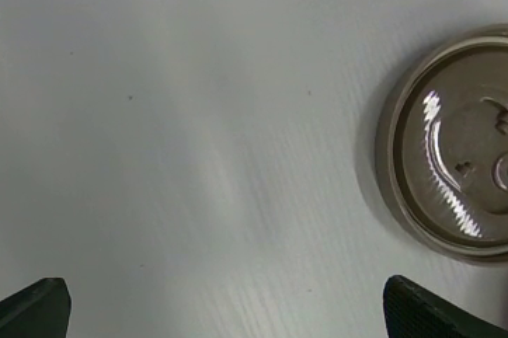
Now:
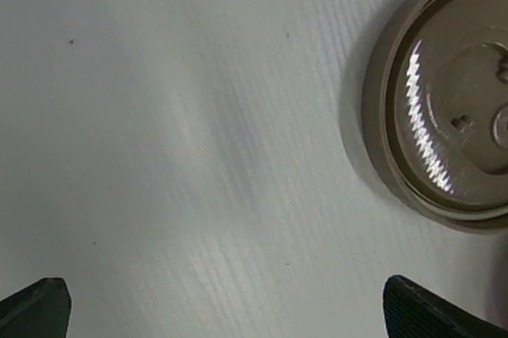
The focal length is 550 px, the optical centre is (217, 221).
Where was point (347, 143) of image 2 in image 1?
[362, 184]
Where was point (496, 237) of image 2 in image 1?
[502, 270]
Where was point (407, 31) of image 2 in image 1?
[413, 89]
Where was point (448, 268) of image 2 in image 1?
[459, 298]
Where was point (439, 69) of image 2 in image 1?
[443, 121]
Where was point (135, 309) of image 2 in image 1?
[174, 325]
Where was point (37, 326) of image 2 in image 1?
on the gripper
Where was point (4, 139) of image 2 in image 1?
[72, 175]
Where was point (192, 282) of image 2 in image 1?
[225, 303]
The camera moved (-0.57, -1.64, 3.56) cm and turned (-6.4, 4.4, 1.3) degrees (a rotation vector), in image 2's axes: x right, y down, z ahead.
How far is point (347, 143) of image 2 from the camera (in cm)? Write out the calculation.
Same point in image 1: (362, 184)
Lens distortion: small
With the camera's turn undone = (362, 184) rotated by (6.4, -4.4, -1.3) degrees = (318, 120)
Shift in x = 318 - 347 = -29 px
Pixels from centre = 318 - 217 = 101 px
Depth = (focal length * move right - pixels from centre * move ahead) / shift = (550 * (-0.57) - 101 * 3.56) / (-29) = (-313.5 - 359.56) / (-29) = -673.06 / (-29) = 23.2 cm
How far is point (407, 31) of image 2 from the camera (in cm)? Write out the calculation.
Same point in image 1: (413, 89)
Lens distortion: small
With the camera's turn undone = (413, 89) rotated by (6.4, -4.4, -1.3) degrees = (369, 22)
Shift in x = 369 - 407 = -38 px
Pixels from centre = 369 - 217 = 152 px
Depth = (focal length * move right - pixels from centre * move ahead) / shift = (550 * (-0.57) - 152 * 3.56) / (-38) = (-313.5 - 541.12) / (-38) = -854.62 / (-38) = 22.5 cm
